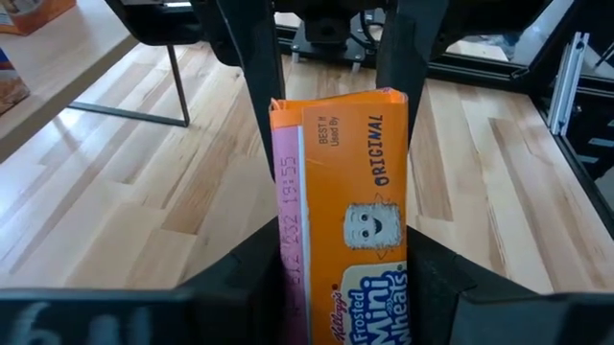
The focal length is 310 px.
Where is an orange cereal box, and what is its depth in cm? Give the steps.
Position in the image: (340, 134)
Edges: (278, 218), (404, 216)
Apparent size = sqrt((404 - 278)^2 + (218 - 216)^2) = 126 px
Actual size ≈ 3.1 cm
Distance from the camera = focal length * actual size / apparent size = 310 * 3.1 / 126 = 7.6 cm
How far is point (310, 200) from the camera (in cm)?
7.5
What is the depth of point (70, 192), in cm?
32.6
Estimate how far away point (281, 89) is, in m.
0.10
